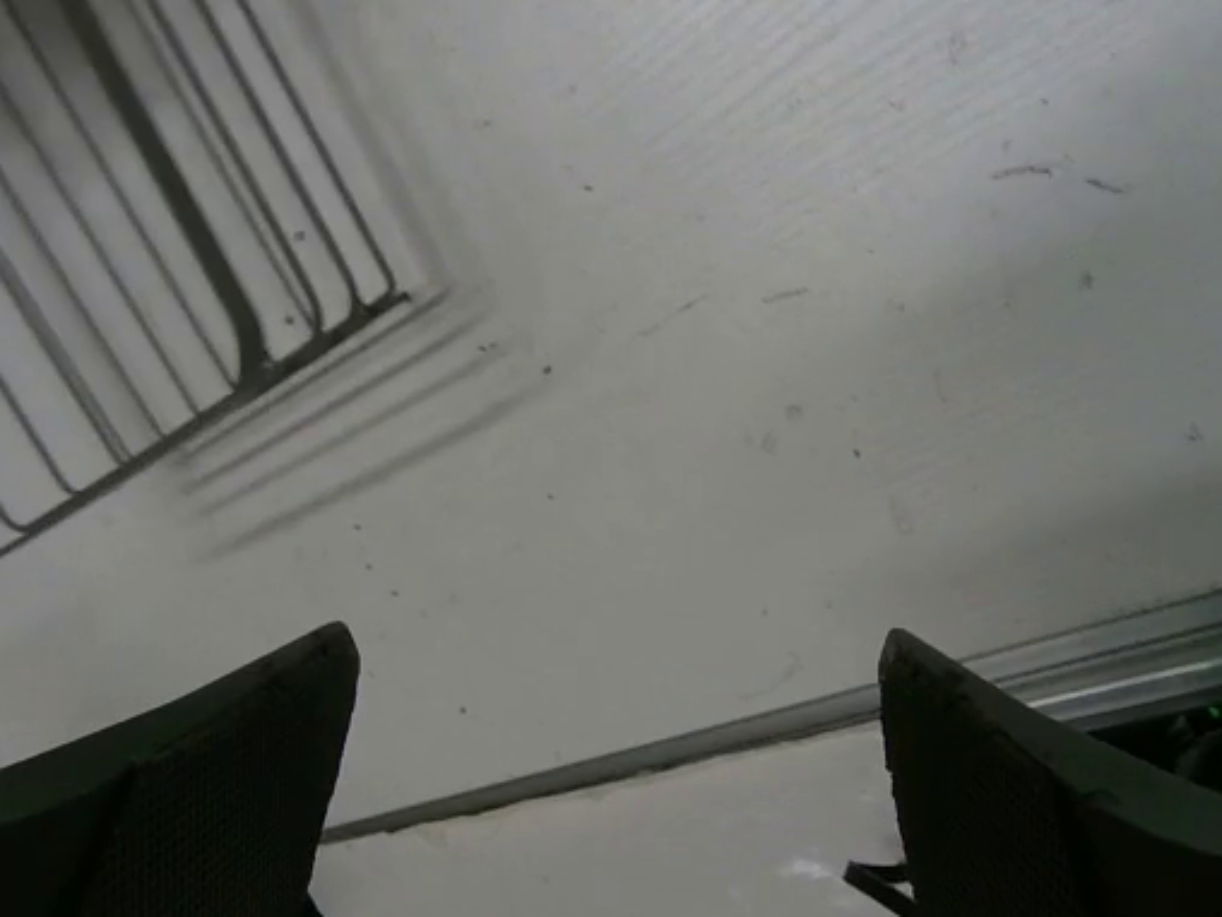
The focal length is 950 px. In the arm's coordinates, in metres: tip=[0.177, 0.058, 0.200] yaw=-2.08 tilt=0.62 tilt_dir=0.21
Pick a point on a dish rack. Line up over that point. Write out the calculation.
Dish rack: at (150, 215)
Where the gripper would land: (889, 371)
Gap right in the image ~ -0.334 m
Gap up in the image ~ 0.032 m
Image right, in the arm's axes = (cos(yaw), sin(yaw)) = (cos(-2.08), sin(-2.08)) = (-0.487, -0.873)
Image up, in the arm's axes = (-sin(yaw), cos(yaw)) = (0.873, -0.487)
Move = gap right * image right + gap up * image up = -0.334 * (-0.487, -0.873) + 0.032 * (0.873, -0.487) = (0.191, 0.276) m
New position = tip + move = (0.177, 0.058) + (0.191, 0.276) = (0.368, 0.334) m
Length of the move = sqrt(0.191**2 + 0.276**2) = 0.336 m
Lined up to begin with (within 0.02 m)? 0.336 >= 0.02, so no
